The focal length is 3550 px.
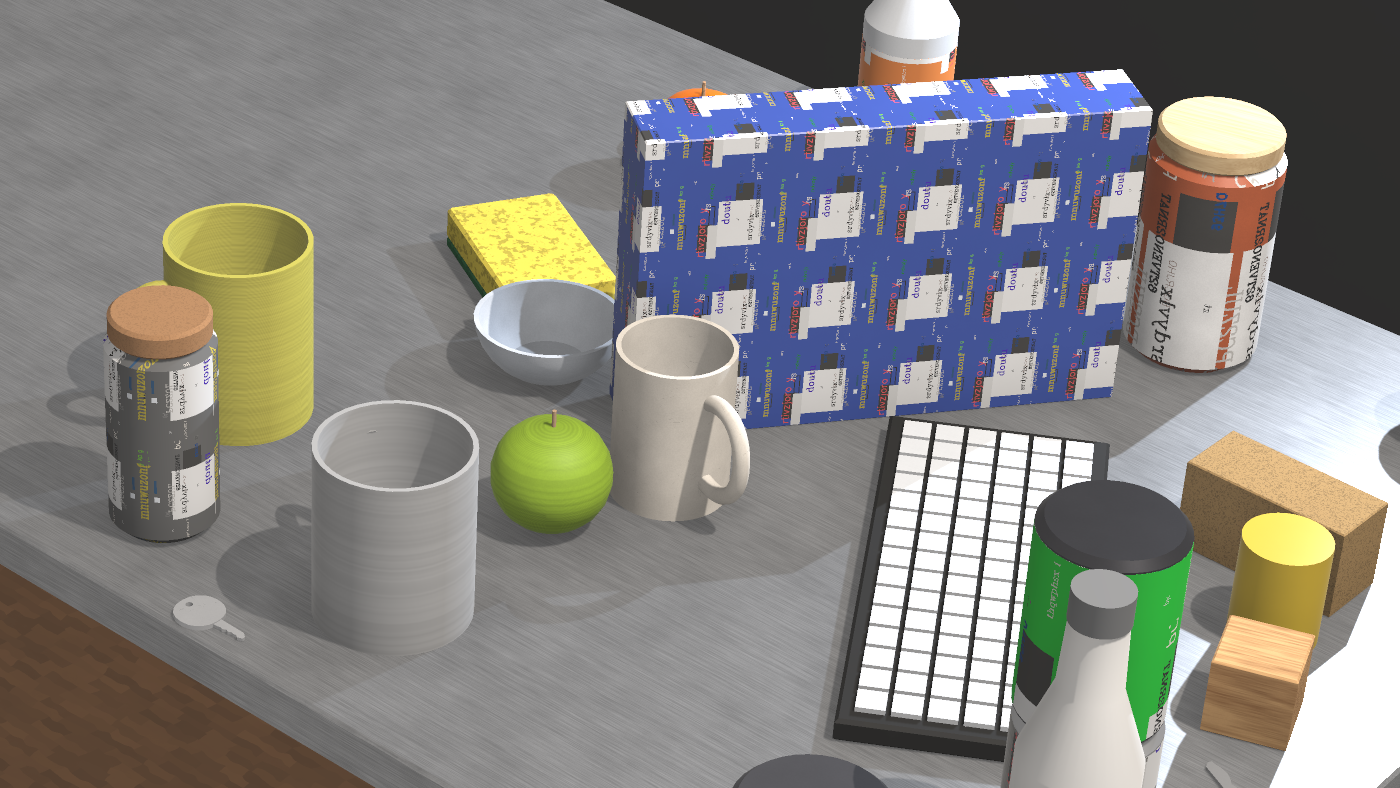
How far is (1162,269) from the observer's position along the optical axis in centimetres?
214.1

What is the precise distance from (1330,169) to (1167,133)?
328 millimetres

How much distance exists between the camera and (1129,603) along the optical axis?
5.123 ft

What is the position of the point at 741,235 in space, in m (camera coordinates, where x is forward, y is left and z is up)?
(2.015, -0.024, 0.090)

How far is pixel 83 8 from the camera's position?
2.50 metres

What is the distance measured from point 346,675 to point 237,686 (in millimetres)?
60

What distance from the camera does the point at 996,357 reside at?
2106mm

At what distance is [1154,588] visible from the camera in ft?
5.30

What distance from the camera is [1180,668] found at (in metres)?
1.91

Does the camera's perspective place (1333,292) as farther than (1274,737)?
Yes

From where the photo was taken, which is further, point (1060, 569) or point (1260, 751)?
point (1260, 751)

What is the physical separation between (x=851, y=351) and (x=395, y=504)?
359mm

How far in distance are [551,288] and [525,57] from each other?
36.8 centimetres

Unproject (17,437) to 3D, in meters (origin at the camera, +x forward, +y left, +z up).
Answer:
(2.036, 0.392, -0.025)

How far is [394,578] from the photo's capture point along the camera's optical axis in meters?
1.85

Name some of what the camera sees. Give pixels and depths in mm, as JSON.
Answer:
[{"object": "cube", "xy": [1257, 682], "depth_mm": 1841}, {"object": "box", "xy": [891, 239], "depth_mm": 2042}]

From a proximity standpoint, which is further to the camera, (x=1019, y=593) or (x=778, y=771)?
(x=1019, y=593)

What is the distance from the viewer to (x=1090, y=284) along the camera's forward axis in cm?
209.5
